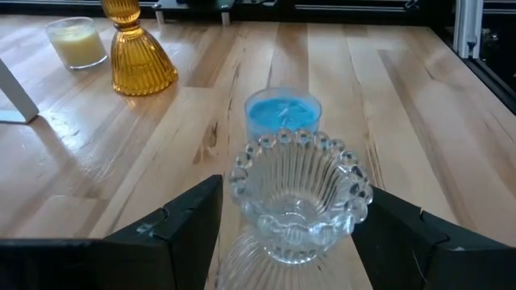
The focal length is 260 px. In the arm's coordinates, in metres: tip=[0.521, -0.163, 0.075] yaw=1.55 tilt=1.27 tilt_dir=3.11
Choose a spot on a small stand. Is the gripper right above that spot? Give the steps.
Small stand: pixel (22, 116)
Spot straight below the gripper: (284, 192)
Error right in the image ≈ -0.234 m
Error up in the image ≈ 0.136 m
Image right, in the arm's axes = (cos(yaw), sin(yaw)) = (cos(1.55), sin(1.55)) = (0.021, 1.000)
Image up, in the arm's axes = (-sin(yaw), cos(yaw)) = (-1.000, 0.021)
Move = error right · image right + error up · image up = -0.234 · (0.021, 1.000) + 0.136 · (-1.000, 0.021) = (-0.141, -0.231) m
Goal = tip + move = (0.521, -0.163) + (-0.141, -0.231) = (0.380, -0.394) m
Distance to move = √((-0.141)² + (-0.231)²) = 0.271 m
Lined up (within 0.02 m)? 0.271 ≥ 0.02, so no
